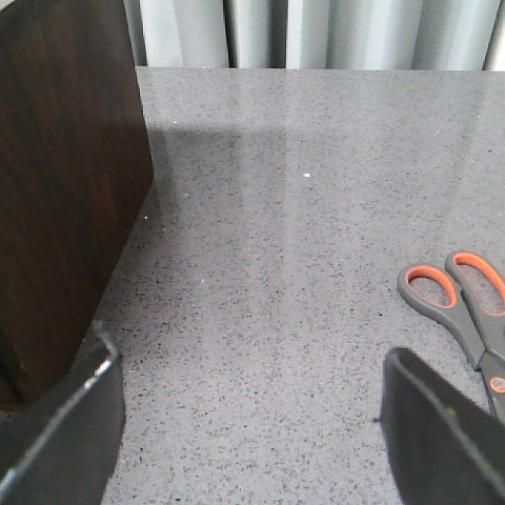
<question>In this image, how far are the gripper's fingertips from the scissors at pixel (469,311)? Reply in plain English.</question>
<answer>11.3 inches, roughly.</answer>
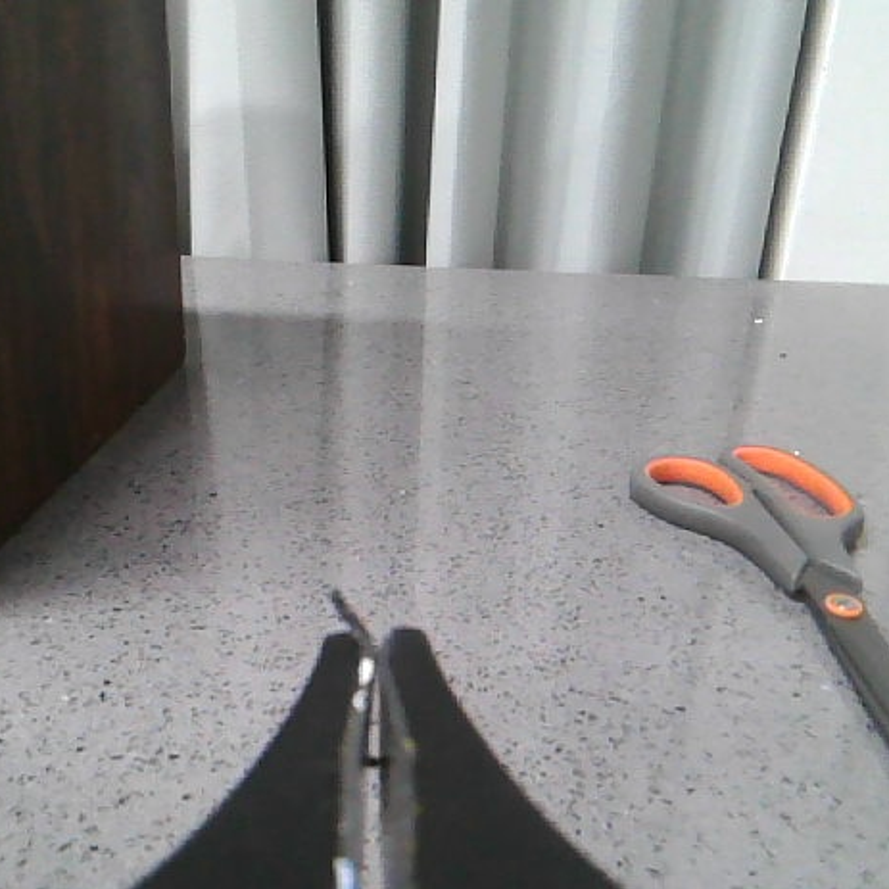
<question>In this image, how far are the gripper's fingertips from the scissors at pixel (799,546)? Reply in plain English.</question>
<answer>9.8 inches, roughly.</answer>
